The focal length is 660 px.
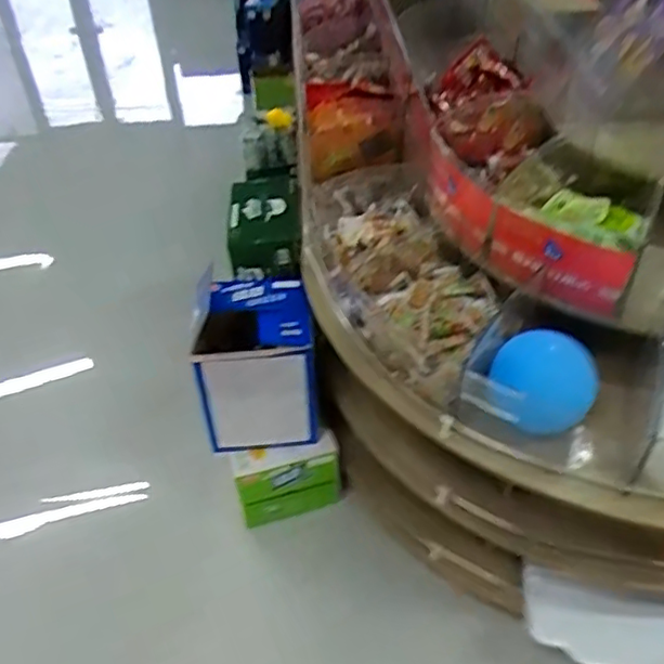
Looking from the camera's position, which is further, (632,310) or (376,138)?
(376,138)

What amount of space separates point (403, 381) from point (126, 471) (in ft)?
2.71

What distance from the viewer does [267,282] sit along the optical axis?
1490 millimetres

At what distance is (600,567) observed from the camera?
129.7 cm

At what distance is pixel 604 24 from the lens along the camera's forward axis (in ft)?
4.67

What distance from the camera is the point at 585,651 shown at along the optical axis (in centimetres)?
130.3

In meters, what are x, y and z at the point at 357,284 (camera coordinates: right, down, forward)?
(0.050, -0.091, 1.255)

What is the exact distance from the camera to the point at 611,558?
1.28m

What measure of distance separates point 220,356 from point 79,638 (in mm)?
947

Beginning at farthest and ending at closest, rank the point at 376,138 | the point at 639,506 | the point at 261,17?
the point at 261,17 → the point at 376,138 → the point at 639,506

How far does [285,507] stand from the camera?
1.59m

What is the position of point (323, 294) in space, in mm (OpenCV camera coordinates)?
(-19, -85, 1469)

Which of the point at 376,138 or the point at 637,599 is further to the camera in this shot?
the point at 376,138

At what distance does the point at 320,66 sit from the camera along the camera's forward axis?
194.5cm

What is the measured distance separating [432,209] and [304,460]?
637 millimetres

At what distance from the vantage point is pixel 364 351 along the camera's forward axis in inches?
58.22

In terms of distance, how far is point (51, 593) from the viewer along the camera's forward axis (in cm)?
173.9

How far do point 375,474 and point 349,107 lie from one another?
911mm

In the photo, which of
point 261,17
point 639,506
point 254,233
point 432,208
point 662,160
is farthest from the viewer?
point 261,17

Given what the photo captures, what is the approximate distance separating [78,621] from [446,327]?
4.130 ft

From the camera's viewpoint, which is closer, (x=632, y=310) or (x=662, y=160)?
(x=632, y=310)

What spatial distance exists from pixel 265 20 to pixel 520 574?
2303 millimetres

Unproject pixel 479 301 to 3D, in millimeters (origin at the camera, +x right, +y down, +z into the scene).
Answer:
(277, -57, 1239)
